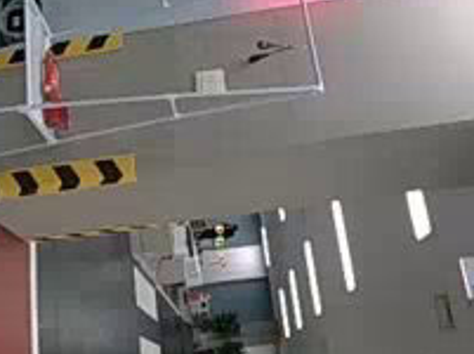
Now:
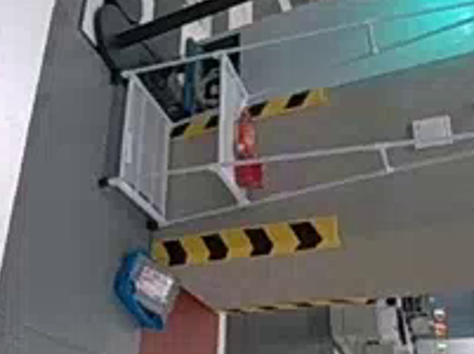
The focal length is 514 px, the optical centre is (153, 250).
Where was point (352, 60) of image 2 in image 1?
[146, 10]
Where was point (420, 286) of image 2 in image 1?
[204, 213]
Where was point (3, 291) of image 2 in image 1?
out of view
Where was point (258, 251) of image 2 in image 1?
[66, 186]
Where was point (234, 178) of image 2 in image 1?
[42, 119]
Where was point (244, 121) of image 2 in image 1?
[49, 62]
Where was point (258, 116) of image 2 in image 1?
[61, 55]
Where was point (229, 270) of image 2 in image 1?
[40, 204]
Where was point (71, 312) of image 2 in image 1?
out of view
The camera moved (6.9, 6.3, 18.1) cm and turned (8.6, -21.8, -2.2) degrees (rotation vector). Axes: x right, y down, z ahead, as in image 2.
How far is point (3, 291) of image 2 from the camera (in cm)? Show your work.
Match in image 1: out of view, so can't triangulate
Depth ≈ 146.9 cm
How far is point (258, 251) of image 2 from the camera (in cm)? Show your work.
Match in image 1: (66, 186)
Lens distortion: small
Without the rotation = (66, 186) rotated by (-8.6, 21.8, 2.2) degrees = (265, 265)
Disparity in y = 265 - 251 = 14 px
Pixels from centre = 265 - 250 = 15 px
Depth = (focal length × move down - pixels from centre × move ahead) / disparity = (514 × 6.3 - 15 × 18.1) / 14 = (3238.2 - 271.5) / 14 = 2966.7 / 14 = 211.9 cm
